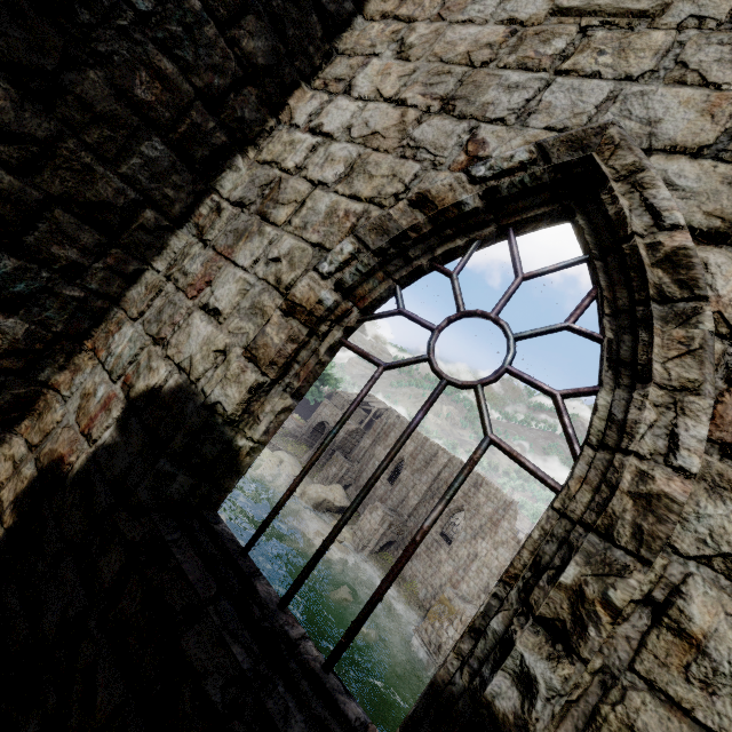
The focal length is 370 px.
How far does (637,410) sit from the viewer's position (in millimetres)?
1480

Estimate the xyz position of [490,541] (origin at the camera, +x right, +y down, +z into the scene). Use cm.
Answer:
(855, 1210, 2522)

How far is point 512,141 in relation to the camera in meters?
2.18

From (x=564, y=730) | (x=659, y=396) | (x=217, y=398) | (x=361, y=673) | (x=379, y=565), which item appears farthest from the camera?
(x=379, y=565)

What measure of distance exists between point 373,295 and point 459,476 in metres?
1.20

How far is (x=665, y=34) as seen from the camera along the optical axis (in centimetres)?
206

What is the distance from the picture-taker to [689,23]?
203cm

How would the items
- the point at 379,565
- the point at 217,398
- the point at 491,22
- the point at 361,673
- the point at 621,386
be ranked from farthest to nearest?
the point at 379,565 > the point at 361,673 > the point at 491,22 > the point at 217,398 > the point at 621,386

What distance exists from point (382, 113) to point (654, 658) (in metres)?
3.32

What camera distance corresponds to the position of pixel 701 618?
1199mm

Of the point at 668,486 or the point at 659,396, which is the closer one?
the point at 668,486

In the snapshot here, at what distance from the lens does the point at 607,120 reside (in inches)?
75.2

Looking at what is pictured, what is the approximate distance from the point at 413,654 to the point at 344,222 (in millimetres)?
25383

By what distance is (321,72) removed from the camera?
3221 mm

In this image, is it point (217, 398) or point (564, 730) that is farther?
point (217, 398)

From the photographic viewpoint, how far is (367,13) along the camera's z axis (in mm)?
3268

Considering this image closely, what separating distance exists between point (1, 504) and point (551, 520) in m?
3.69

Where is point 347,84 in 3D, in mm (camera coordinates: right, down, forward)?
(-156, -2329, 3023)

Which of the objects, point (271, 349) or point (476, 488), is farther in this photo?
point (476, 488)

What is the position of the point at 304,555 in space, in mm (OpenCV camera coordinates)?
(-4146, 12825, 24797)

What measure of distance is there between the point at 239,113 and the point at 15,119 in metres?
1.45

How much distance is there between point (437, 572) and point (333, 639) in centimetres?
1042

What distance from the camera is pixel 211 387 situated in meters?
2.36
